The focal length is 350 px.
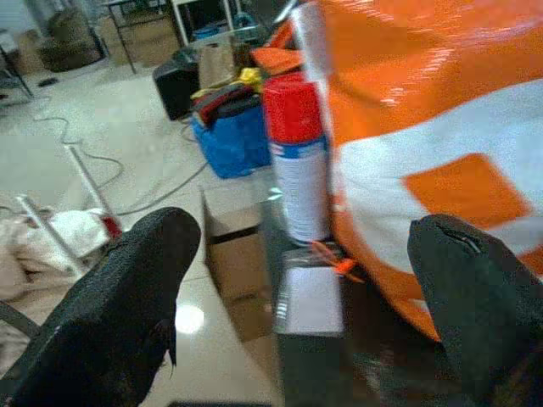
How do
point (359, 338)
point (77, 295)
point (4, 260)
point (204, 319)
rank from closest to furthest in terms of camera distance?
1. point (77, 295)
2. point (359, 338)
3. point (204, 319)
4. point (4, 260)

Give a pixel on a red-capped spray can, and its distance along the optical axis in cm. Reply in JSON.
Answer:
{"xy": [297, 161], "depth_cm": 33.3}

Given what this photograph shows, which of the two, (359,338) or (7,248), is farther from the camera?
(7,248)

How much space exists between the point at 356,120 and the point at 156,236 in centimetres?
18.7

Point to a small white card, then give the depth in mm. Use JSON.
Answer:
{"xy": [310, 298], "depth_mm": 363}

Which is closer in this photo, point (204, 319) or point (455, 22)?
point (455, 22)

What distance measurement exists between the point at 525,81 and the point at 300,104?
0.526 feet

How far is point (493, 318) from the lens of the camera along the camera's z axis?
6.5 cm

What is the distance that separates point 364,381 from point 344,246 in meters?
0.128

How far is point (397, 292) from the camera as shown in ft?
0.937

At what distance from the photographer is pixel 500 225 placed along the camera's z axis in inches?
8.72

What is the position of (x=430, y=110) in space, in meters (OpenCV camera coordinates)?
(0.089, -0.054, 0.196)

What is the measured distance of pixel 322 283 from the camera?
0.372 m

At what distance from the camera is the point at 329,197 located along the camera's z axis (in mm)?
363

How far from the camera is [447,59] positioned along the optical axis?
183mm

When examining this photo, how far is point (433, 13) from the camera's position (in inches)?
7.02

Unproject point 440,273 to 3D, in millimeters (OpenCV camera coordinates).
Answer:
(40, 17, 83)

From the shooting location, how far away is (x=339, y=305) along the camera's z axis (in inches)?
13.97
